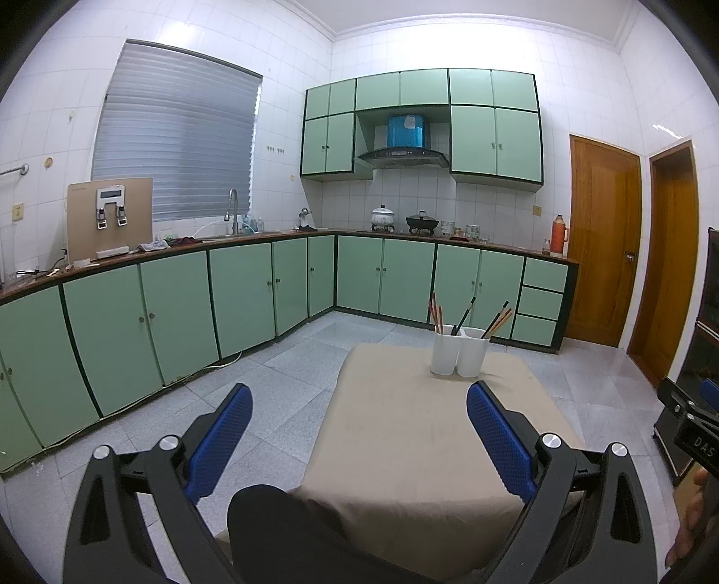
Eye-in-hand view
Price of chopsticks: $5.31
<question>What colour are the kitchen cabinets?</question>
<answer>The cabinets are light green.</answer>
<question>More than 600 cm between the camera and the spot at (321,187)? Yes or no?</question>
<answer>no</answer>
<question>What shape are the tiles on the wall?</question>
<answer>The wall tiles are rectangular.</answer>
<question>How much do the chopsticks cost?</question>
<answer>The chopsticks cost $5.31.</answer>
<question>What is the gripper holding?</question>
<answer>The gripper isn't holding anything.</answer>
